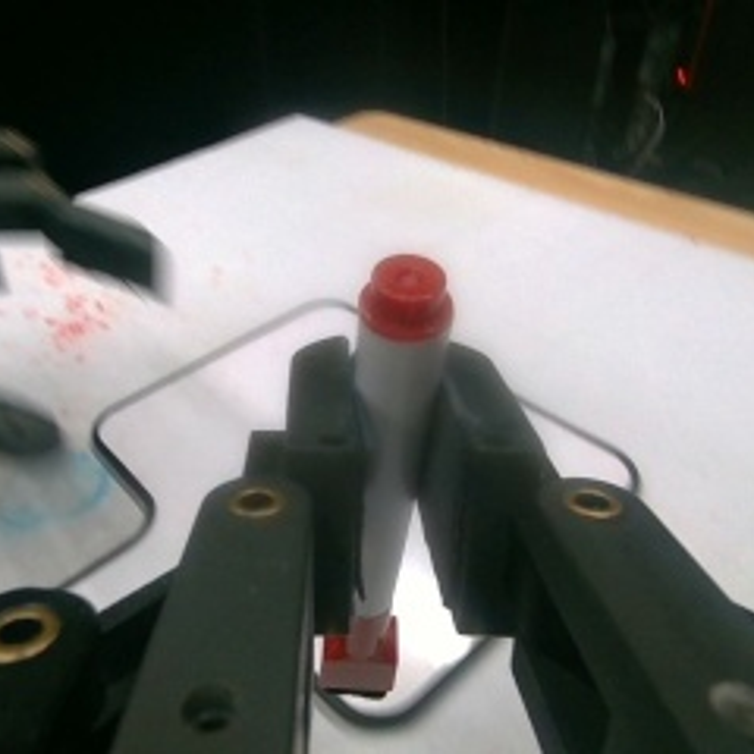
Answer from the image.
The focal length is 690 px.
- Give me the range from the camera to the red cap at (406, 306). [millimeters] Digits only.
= 83
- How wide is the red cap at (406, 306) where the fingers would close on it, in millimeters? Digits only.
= 10
